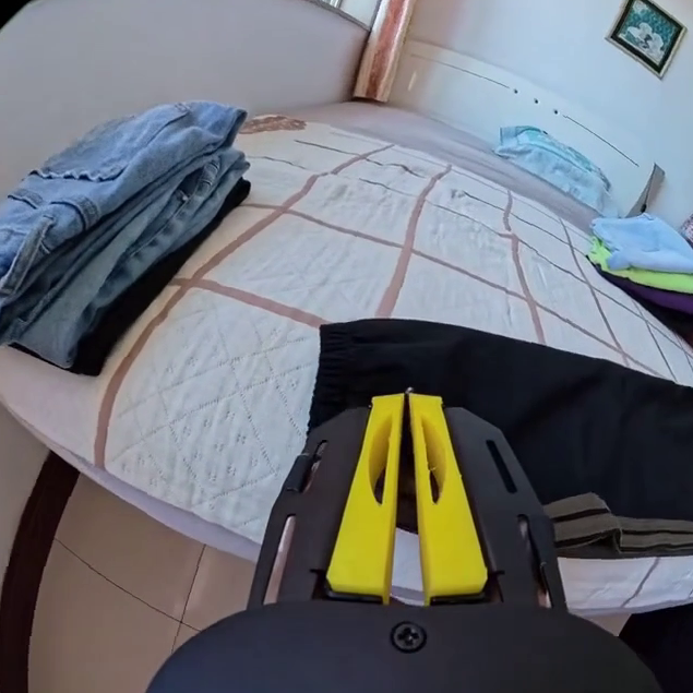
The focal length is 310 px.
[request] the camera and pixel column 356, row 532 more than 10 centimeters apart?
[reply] no
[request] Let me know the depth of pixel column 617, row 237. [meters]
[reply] about 0.729 meters
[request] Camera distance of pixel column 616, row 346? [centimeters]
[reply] about 43.6 centimeters
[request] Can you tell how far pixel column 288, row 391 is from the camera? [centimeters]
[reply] about 26.7 centimeters
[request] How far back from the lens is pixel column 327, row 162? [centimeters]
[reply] about 69.5 centimeters
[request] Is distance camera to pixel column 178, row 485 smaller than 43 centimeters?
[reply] yes
